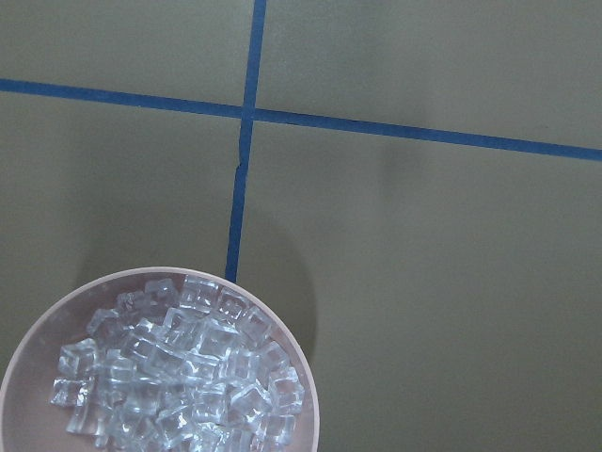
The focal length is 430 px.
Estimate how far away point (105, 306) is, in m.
0.320
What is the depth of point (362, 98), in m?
0.375
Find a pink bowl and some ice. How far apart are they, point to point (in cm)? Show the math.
Pink bowl: at (32, 424), depth ≈ 29.4 cm
Ice: at (78, 360), depth ≈ 31.5 cm
Gap in the image plane ≈ 4.3 cm
Depth gap = 31.5 - 29.4 = 2.1 cm
Straight-line distance = sqrt(gap in the image plane^2 + depth gap^2) = sqrt(4.3^2 + 2.1^2) = 4.8 cm
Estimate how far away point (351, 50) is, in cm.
37.3
